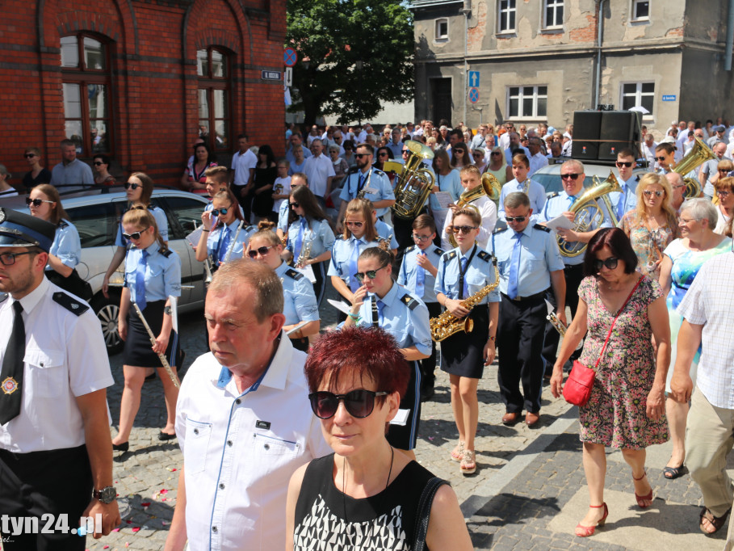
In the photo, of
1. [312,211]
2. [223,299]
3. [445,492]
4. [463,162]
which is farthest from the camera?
[463,162]

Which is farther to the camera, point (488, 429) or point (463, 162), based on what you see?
point (463, 162)

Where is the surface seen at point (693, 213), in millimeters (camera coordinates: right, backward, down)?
(2429, -5615, -460)

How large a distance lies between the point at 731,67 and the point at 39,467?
118ft

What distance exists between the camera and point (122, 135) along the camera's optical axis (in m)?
13.5

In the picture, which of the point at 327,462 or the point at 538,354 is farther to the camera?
the point at 538,354

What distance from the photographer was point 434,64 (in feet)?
123

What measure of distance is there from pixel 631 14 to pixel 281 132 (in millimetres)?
20312

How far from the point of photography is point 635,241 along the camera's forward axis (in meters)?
7.06

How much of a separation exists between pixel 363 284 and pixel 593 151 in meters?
11.7

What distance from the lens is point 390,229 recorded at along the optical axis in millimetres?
8408

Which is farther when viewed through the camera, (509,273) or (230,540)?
(509,273)

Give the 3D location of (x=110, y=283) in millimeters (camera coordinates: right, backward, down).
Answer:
(-2624, -7661, 78)

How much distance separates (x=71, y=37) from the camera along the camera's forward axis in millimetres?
12777

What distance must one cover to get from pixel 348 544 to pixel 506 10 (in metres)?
35.2

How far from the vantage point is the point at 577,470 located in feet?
18.4

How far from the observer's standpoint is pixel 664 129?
103 feet

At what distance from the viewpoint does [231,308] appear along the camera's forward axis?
110 inches

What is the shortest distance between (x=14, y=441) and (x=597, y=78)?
3251 centimetres

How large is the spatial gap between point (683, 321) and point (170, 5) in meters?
12.0

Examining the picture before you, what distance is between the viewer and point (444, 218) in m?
10.9

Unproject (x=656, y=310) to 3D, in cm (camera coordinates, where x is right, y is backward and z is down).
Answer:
(184, -479, 22)

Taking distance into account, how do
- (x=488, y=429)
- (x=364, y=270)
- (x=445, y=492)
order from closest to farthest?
(x=445, y=492) → (x=364, y=270) → (x=488, y=429)
